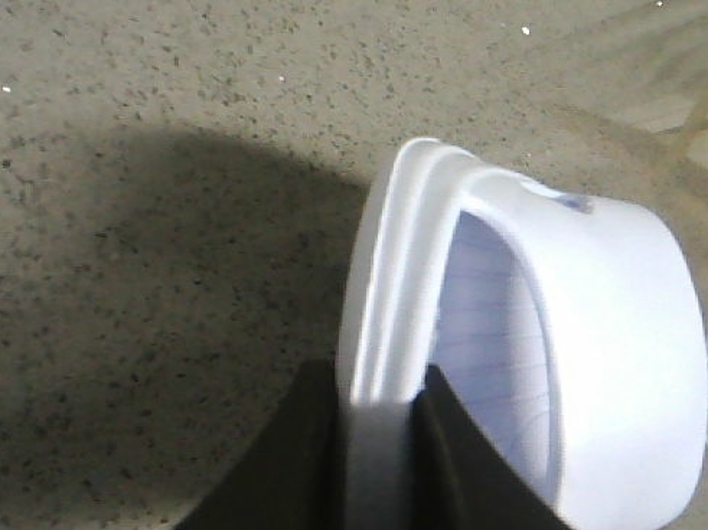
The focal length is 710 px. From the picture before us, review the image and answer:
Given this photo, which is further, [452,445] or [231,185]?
[231,185]

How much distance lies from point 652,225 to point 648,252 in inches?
0.52

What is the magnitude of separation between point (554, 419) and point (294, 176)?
13.1 cm

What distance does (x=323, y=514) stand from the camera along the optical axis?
91mm

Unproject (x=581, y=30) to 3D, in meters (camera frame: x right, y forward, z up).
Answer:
(0.157, 0.479, 0.162)

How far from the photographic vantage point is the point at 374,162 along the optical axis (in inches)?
11.03

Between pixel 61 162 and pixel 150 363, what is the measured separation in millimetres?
57

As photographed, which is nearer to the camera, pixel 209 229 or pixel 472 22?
pixel 209 229

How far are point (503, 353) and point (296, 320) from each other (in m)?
0.074

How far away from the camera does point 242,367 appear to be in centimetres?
21.6

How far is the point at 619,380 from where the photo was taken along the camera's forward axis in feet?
0.505

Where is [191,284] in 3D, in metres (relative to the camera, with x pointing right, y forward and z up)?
(-0.047, 0.207, -0.005)

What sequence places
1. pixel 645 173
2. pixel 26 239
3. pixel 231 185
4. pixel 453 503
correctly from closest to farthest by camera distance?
pixel 453 503 < pixel 26 239 < pixel 231 185 < pixel 645 173

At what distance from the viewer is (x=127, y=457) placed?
185 millimetres

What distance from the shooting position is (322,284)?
9.71 inches

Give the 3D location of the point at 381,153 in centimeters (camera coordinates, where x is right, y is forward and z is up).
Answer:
(1.1, 28.5, 4.5)

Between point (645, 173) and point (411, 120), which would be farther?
point (645, 173)

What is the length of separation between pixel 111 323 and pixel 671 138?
20.97 inches

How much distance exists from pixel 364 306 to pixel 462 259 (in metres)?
0.083

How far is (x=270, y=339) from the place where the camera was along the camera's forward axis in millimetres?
226

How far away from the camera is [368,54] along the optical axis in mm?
290

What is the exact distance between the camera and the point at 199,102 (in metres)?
0.219

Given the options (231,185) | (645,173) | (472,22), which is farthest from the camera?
(645,173)
